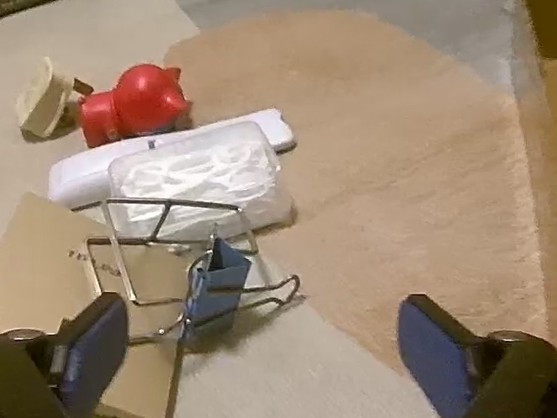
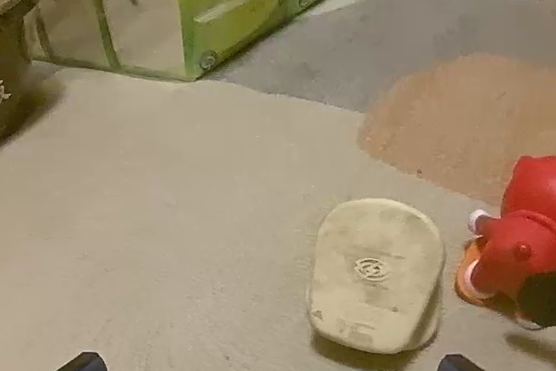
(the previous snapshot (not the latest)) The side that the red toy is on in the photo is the left.
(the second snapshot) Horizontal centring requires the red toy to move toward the left.
